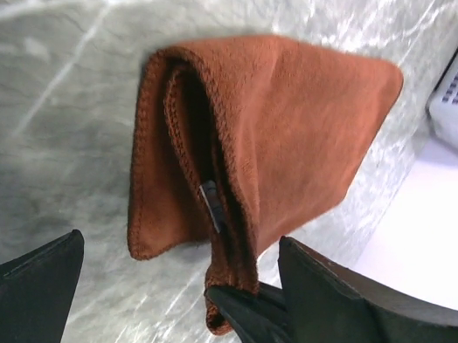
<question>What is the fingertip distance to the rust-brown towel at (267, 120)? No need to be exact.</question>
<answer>about 98 mm</answer>
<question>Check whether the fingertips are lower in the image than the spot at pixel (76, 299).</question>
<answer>no</answer>
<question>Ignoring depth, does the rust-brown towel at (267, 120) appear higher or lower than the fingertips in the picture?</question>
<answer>higher</answer>
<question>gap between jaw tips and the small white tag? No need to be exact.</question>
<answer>about 32 mm</answer>
